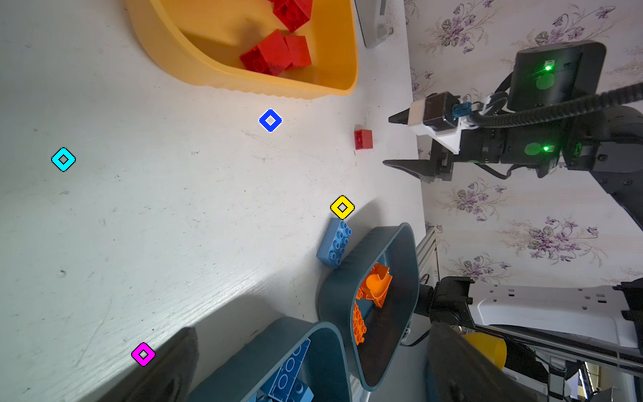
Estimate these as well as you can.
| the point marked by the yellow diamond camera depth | 15.5 in. |
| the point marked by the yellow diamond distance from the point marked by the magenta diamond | 11.5 in. |
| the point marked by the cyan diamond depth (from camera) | 6.0 in. |
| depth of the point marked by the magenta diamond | 7.2 in. |
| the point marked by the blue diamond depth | 11.1 in. |
